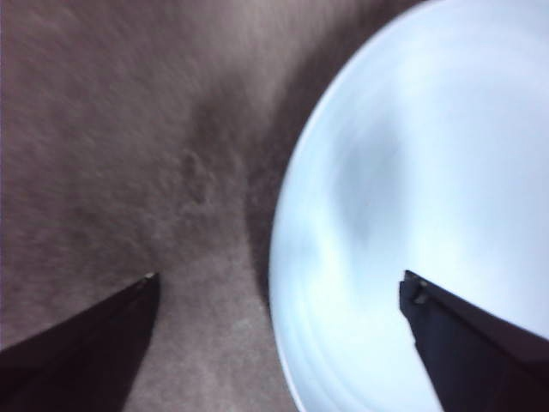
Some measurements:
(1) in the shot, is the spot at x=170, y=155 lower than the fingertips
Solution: No
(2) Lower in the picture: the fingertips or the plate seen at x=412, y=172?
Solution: The fingertips
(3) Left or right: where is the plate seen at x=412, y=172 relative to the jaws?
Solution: Right
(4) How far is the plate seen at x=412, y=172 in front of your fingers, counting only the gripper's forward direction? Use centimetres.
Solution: 4.7 centimetres
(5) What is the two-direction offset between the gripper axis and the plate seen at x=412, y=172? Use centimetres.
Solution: 5.6 centimetres to the right, then 2.7 centimetres up
